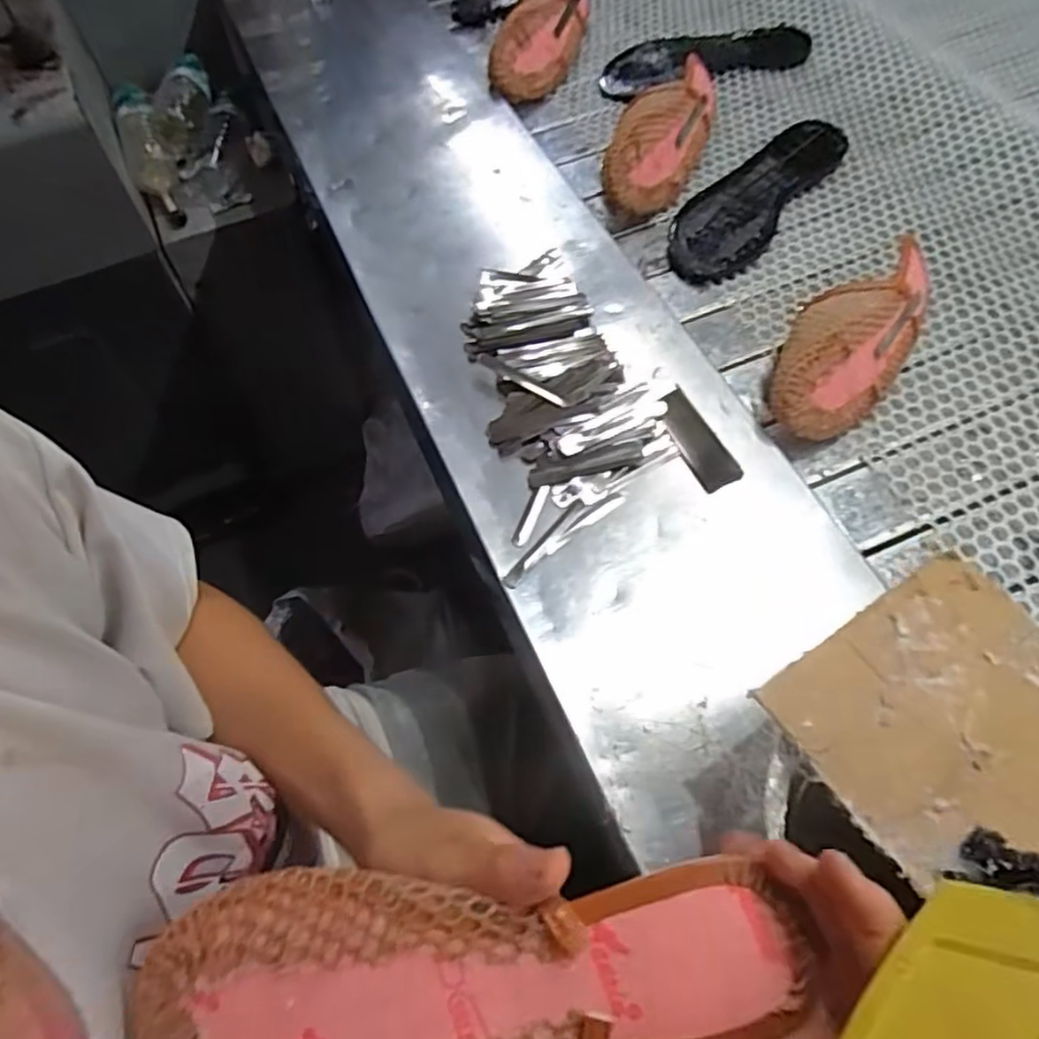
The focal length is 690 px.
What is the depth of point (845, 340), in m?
0.529
